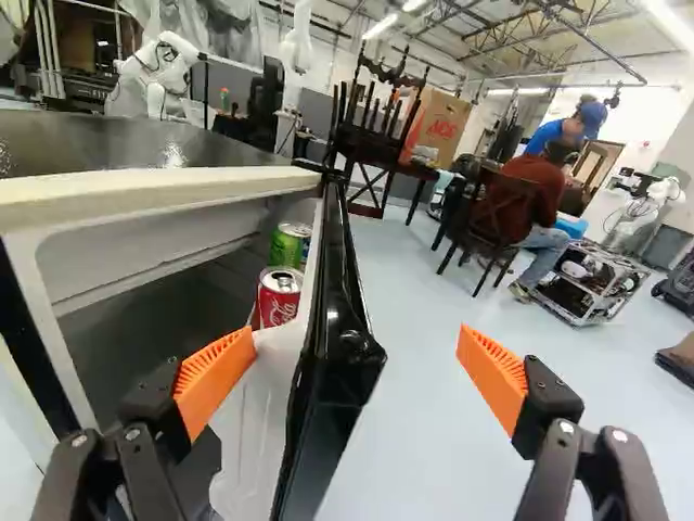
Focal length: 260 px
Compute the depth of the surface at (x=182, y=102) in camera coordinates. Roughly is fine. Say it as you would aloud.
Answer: Two hundred thirteen centimetres.
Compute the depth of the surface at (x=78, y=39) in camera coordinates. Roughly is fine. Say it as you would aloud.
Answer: Three hundred twenty-six centimetres.
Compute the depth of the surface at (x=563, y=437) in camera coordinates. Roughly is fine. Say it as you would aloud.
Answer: Ten centimetres.
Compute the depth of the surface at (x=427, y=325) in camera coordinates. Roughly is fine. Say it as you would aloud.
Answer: One hundred fifty-six centimetres.
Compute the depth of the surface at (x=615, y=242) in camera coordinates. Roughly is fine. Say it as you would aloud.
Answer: Two hundred twelve centimetres.
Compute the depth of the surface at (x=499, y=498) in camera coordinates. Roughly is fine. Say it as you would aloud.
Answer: Eighty-two centimetres.
